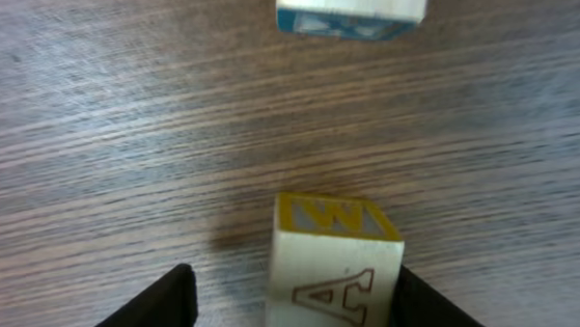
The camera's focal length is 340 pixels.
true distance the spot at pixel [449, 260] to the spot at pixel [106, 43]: 12.4 cm
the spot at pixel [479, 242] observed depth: 10.9 cm
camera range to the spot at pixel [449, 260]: 11.0 cm
